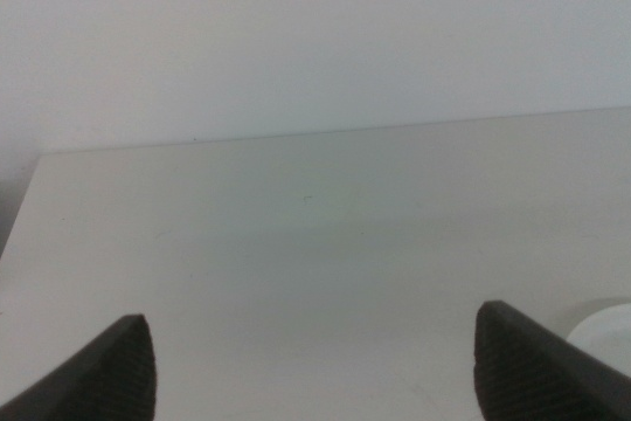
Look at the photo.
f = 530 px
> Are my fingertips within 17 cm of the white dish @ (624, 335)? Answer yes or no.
No
